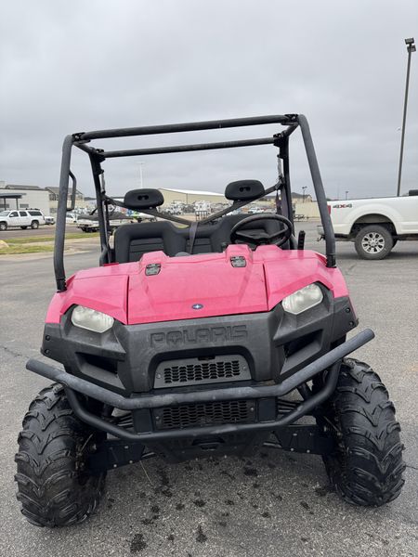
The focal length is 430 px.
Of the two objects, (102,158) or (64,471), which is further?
(102,158)

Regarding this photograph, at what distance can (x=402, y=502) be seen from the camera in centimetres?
211

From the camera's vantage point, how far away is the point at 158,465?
2.54m

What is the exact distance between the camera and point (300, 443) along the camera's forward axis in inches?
81.3

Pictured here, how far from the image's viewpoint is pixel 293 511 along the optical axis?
210 centimetres

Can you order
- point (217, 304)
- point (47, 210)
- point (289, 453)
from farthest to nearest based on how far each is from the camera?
point (47, 210)
point (289, 453)
point (217, 304)

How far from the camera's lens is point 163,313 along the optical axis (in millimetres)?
1790

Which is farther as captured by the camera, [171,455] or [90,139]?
[90,139]

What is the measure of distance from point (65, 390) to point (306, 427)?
3.67 ft

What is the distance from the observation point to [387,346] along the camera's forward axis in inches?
169

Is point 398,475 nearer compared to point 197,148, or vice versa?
point 398,475

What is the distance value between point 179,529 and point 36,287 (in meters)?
7.56

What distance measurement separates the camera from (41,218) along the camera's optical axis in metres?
39.6

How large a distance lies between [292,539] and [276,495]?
0.30 meters

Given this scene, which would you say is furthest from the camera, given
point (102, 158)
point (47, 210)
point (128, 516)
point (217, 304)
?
point (47, 210)

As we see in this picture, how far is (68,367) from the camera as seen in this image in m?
1.91

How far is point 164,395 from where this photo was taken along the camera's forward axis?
1.71 meters

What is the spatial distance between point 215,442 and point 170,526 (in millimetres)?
561

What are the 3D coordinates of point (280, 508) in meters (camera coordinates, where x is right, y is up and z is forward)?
(0.35, -1.13, 2.12)

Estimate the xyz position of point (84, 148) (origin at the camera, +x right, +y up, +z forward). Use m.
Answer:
(-0.87, 0.92, 3.05)

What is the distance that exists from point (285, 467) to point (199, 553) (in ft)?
2.45

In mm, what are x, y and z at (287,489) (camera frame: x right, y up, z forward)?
(409, -1100, 2254)

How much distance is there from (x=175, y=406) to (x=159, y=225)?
1.99m
